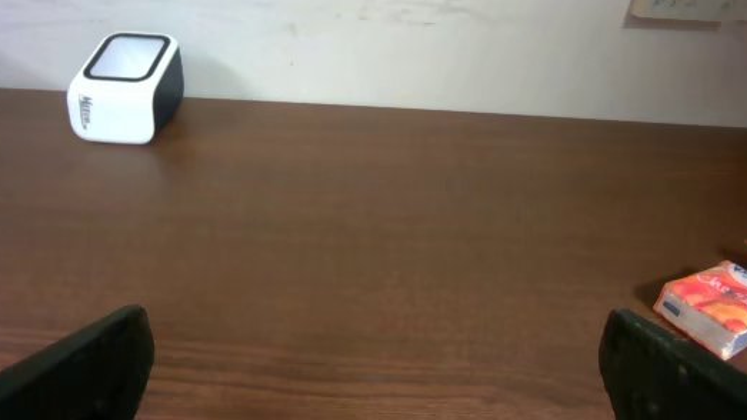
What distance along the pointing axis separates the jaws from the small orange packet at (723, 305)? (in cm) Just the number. 17.3
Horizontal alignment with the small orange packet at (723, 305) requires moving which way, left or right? right
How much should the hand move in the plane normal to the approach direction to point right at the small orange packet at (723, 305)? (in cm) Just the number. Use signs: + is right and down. (23.5, 14.7)
